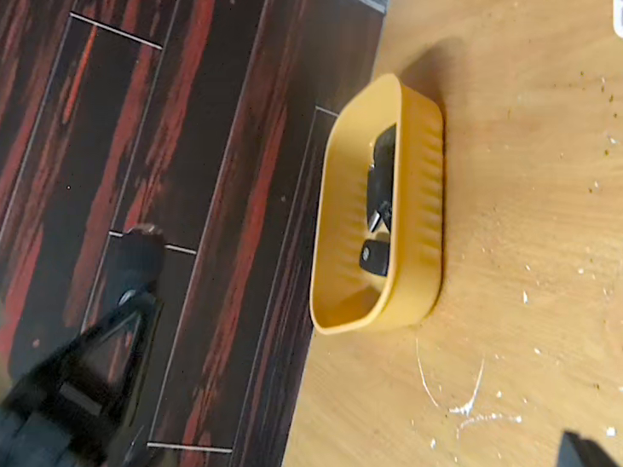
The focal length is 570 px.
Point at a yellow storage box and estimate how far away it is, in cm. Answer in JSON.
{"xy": [354, 296], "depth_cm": 62.0}
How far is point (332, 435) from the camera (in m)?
0.625
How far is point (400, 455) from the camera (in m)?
0.517
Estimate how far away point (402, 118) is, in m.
0.553
